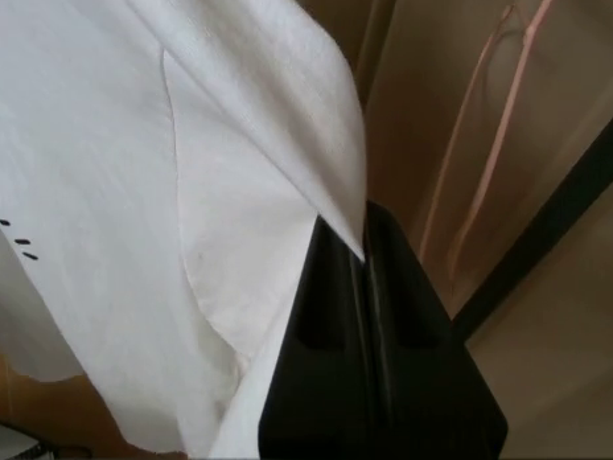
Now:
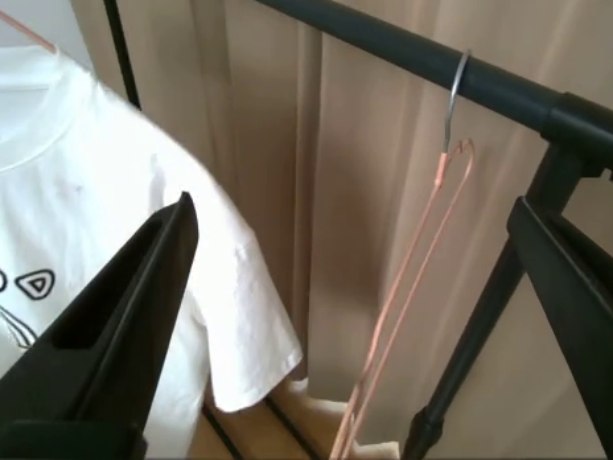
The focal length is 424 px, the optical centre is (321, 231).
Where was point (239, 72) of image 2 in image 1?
out of view
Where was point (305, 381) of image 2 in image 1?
hidden
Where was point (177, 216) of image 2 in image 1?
on the gripper
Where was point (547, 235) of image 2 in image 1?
on the gripper
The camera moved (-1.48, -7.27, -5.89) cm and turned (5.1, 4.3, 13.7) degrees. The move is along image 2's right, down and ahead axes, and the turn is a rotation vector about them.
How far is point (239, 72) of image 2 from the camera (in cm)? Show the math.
Match in image 1: out of view, so can't triangulate
Depth by eye ≈ 73.6 cm
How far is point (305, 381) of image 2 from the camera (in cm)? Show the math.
Match in image 1: hidden, so can't triangulate
Depth by eye ≈ 133.0 cm
